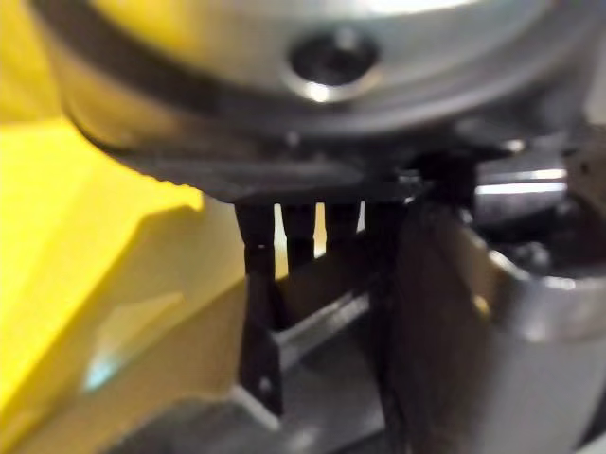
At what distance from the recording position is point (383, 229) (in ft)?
0.28

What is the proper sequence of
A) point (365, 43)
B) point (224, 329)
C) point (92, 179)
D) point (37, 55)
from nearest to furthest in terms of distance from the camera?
point (365, 43), point (224, 329), point (37, 55), point (92, 179)

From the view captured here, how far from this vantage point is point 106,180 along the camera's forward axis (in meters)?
0.11

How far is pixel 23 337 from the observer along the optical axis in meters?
0.10

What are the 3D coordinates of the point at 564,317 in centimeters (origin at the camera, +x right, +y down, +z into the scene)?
(3.5, 1.1, 4.0)

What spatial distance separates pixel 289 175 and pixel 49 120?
0.11m

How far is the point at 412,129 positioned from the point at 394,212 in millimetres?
40

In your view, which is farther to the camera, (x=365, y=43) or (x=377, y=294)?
(x=377, y=294)

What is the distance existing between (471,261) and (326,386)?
1.83 inches

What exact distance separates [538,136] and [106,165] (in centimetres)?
13.9

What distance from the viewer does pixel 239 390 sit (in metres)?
0.05

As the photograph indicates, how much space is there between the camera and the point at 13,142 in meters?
0.10

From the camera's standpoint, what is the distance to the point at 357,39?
0.04 metres

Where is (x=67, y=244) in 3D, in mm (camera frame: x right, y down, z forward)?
(-96, 1, 108)

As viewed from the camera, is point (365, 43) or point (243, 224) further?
point (243, 224)

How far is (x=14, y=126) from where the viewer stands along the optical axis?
0.10m

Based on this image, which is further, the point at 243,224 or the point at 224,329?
the point at 243,224

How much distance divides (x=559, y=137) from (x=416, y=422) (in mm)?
65

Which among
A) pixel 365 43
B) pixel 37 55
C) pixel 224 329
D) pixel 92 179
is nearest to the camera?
pixel 365 43

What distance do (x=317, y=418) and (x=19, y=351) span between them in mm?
115

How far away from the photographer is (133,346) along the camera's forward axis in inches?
5.46

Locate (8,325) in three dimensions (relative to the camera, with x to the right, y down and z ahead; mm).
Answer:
(-111, 30, 99)

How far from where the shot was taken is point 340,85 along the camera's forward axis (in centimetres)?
4.5
